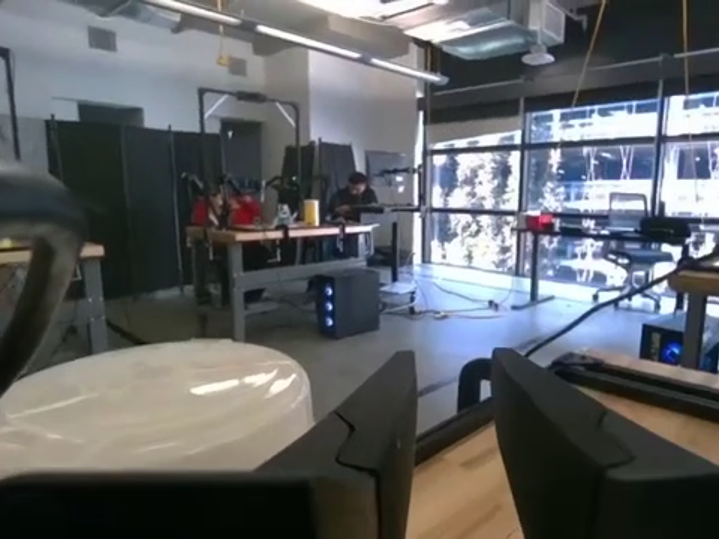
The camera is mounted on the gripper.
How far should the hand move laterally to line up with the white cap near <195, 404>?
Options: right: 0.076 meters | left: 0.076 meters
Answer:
left: 0.076 meters
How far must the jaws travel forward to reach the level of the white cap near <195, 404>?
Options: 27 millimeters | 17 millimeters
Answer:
27 millimeters
